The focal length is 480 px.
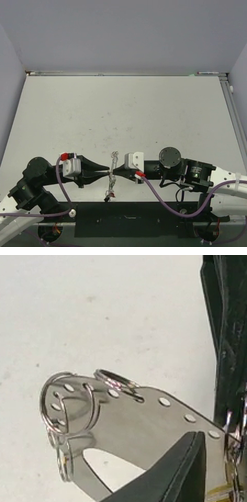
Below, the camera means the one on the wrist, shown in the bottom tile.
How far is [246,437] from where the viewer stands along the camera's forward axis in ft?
0.455

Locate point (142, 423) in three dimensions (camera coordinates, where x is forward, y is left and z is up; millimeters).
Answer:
(161, -7, -15)

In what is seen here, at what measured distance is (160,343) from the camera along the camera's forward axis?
583mm

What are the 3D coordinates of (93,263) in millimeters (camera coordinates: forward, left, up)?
(750, 40, 174)

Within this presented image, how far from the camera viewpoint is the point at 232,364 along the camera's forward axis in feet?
0.486

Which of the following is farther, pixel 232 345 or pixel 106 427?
pixel 106 427

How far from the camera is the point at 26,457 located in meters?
0.508

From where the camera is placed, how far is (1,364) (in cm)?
62.6

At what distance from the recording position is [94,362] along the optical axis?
1.919ft

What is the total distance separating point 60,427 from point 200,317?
45.2 centimetres

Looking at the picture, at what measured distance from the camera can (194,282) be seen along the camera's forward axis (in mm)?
657

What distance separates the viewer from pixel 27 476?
1.609 feet

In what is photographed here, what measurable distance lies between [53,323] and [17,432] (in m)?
0.181

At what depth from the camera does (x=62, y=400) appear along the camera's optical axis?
17.3 centimetres

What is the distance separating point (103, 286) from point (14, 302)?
124 mm

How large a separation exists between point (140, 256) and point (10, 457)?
369 millimetres

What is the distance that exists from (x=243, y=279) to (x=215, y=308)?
0.042m

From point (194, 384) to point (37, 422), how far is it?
171mm

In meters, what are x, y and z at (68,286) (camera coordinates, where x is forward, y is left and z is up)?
(0.718, 0.073, 0.131)
